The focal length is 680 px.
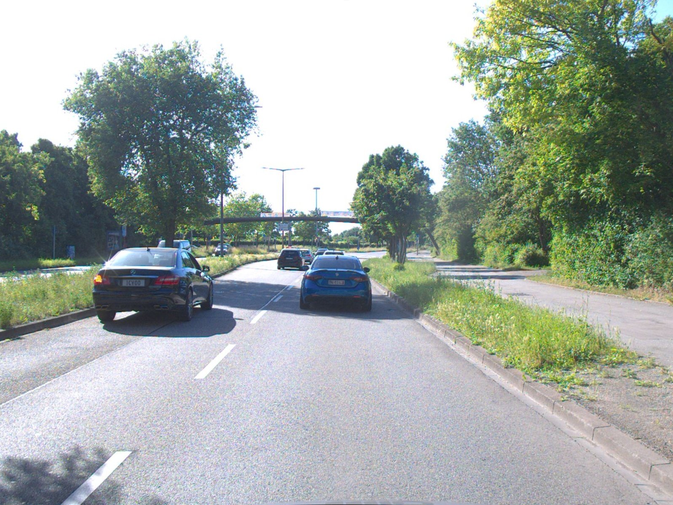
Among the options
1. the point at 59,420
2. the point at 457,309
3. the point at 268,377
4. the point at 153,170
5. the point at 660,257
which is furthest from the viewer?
the point at 153,170

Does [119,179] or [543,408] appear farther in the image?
[119,179]

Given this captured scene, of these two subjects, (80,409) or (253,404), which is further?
(253,404)

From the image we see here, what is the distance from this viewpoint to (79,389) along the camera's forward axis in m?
7.56

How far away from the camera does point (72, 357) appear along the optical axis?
31.0ft

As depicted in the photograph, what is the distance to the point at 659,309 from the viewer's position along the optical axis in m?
15.3

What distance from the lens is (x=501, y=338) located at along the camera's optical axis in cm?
1016

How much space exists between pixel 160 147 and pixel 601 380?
24743mm

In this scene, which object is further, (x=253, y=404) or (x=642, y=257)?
(x=642, y=257)

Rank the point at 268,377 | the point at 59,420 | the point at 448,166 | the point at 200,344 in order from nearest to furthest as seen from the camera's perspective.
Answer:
the point at 59,420
the point at 268,377
the point at 200,344
the point at 448,166

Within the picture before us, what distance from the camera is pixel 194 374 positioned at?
8.44 m

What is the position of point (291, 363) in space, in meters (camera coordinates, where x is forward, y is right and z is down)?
(9.49, -0.63, 1.47)

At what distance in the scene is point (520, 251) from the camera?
158 ft

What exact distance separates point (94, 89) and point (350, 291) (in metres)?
20.2

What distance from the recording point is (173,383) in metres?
7.91

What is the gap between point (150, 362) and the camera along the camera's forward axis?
9237mm

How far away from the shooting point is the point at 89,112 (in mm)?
29128

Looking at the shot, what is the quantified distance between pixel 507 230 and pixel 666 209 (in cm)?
3338

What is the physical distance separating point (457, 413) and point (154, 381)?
3.60 meters

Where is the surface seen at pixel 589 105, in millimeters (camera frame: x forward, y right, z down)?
(18202, 6821, -3767)

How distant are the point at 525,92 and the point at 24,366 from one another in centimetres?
1547

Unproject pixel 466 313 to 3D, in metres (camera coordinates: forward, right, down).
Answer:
(13.08, 2.51, 1.13)

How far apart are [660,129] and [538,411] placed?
55.7 ft
